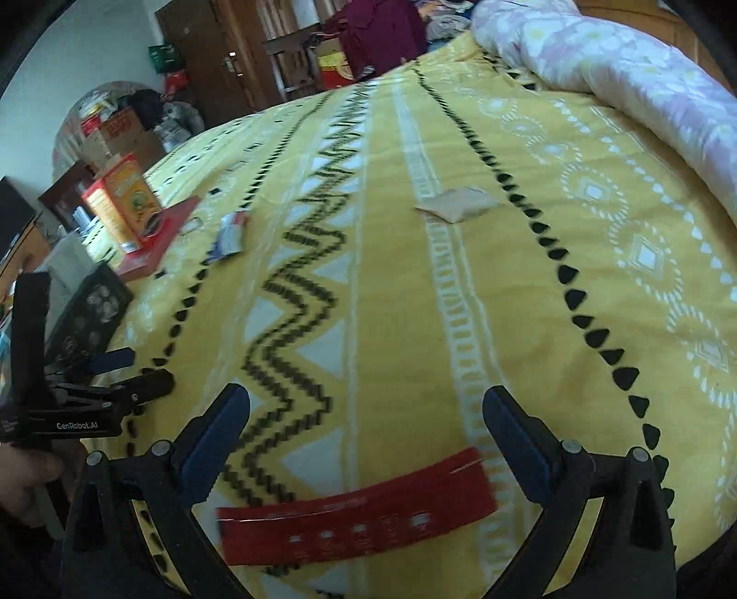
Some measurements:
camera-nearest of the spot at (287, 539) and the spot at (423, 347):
spot at (287, 539)
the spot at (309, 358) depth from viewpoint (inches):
7.0
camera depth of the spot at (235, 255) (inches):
10.5
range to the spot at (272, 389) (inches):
6.6
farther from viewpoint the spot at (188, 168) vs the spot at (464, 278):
spot at (188, 168)
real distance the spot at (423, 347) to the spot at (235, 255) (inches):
8.3
